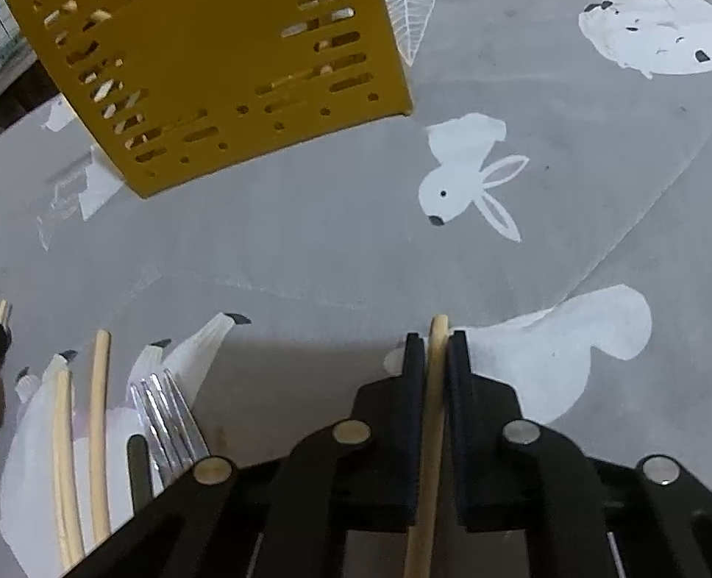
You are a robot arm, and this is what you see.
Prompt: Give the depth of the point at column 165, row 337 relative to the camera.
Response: 16.4 cm.

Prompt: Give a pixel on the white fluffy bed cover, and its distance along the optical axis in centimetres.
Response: This image doesn't seem to have a white fluffy bed cover in it.

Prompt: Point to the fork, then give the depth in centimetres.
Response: column 166, row 420, 14.5 cm

